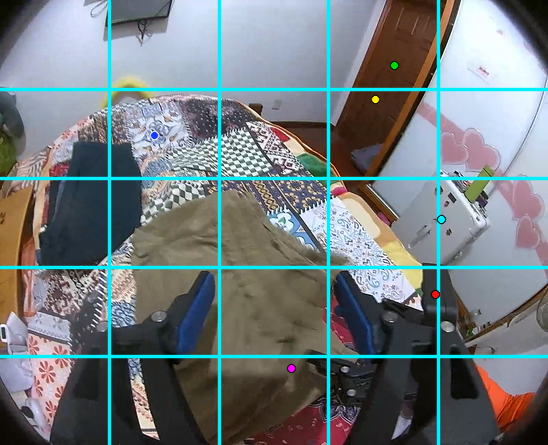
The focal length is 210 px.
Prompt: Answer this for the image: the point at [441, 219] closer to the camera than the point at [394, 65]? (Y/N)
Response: Y.

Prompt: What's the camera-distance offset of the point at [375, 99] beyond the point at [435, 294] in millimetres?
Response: 1592

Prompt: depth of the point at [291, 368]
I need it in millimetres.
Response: 173

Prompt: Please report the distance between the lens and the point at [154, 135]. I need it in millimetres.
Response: 538

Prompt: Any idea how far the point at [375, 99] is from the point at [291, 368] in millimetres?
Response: 2299

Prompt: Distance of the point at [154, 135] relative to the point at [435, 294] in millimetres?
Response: 724

